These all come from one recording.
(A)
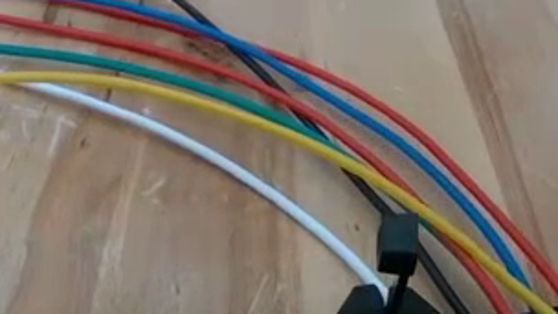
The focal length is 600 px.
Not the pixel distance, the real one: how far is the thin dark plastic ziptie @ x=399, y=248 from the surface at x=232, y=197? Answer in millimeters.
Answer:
52 mm
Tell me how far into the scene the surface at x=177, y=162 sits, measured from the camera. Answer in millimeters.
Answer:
136 mm
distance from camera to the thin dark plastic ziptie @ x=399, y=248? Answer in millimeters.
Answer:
86 mm
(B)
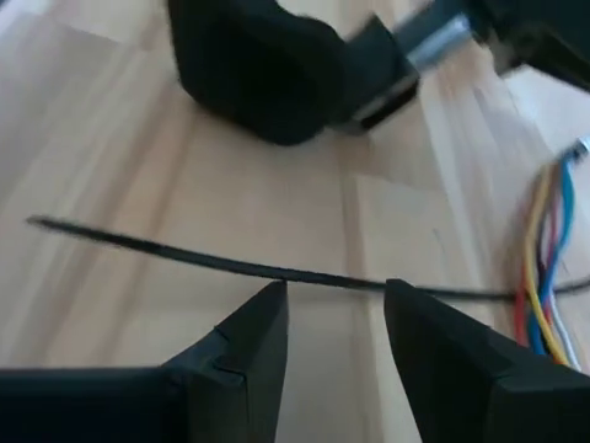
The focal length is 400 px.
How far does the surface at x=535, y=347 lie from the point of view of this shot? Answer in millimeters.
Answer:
128 mm
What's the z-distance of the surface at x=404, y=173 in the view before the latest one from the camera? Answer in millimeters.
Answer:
141 mm
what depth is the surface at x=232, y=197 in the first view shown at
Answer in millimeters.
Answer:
130 mm
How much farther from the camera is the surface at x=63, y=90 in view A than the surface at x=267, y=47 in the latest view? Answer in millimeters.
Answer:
28 mm
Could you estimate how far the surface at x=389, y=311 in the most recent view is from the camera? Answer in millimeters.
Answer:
101 mm
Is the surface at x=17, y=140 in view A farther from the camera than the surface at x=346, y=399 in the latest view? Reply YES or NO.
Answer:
YES
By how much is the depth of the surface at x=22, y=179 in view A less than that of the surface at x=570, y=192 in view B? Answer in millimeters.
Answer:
63 mm
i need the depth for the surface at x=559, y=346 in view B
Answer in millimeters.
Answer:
131 mm
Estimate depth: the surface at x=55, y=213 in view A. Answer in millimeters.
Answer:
122 mm
